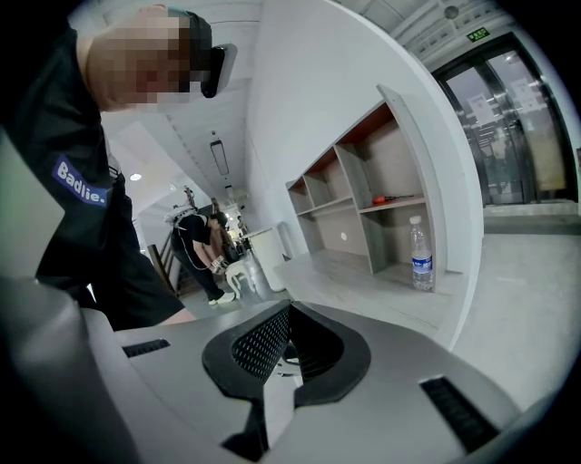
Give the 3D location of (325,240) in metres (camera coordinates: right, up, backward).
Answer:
(0.237, -0.065, -0.969)

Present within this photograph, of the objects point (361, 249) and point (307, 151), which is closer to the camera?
point (361, 249)

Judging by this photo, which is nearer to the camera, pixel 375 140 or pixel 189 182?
pixel 375 140

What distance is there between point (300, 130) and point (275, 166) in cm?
62.1

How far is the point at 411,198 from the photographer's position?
307 millimetres

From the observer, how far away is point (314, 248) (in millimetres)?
1014

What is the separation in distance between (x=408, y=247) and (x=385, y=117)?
0.45m

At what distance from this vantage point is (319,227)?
0.98 m

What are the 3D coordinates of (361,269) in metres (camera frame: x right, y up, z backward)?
(0.298, -0.164, -0.546)

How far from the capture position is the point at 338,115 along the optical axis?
477 millimetres

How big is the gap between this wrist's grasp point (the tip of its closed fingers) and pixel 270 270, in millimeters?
1391

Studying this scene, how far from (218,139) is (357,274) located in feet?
8.47

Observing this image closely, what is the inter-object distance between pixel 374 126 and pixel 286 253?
192.4cm

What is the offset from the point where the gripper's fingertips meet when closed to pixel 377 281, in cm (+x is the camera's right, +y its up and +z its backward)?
(30.9, -12.5, -32.6)

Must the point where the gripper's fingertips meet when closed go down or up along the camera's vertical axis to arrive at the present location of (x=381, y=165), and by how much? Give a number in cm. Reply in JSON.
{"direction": "up", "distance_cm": 28.9}

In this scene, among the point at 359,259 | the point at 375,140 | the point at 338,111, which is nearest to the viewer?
the point at 375,140

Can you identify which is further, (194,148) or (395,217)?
(194,148)

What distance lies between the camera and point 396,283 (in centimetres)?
37.7

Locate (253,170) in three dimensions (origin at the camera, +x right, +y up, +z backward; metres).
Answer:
(-0.669, 1.058, -2.246)

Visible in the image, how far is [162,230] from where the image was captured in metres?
2.38

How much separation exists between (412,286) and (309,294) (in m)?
0.37

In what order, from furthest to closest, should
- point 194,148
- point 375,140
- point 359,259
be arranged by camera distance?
point 194,148 → point 359,259 → point 375,140

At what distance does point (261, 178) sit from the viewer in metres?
1.96

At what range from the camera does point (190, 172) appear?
6.867ft

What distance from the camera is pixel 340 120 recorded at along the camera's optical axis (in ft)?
1.56

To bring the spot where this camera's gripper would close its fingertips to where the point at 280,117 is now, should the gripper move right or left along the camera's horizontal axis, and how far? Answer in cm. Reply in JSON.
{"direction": "left", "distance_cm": 8.7}

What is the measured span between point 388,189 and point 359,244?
32.8 centimetres
